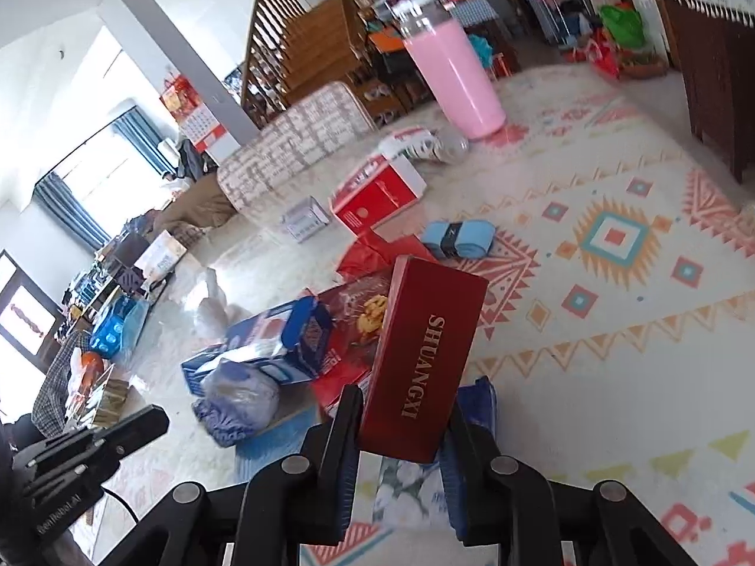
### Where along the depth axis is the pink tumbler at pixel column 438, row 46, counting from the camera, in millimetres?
The depth of the pink tumbler at pixel column 438, row 46 is 314 mm.

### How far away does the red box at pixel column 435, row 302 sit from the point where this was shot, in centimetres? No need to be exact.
Along the camera's viewing axis, the red box at pixel column 435, row 302 is 9 cm out.

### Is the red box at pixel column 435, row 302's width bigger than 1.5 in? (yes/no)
No.

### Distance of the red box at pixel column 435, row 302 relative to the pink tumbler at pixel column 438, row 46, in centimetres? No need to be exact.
Measured point to point, the pink tumbler at pixel column 438, row 46 and the red box at pixel column 435, row 302 are 35 cm apart.

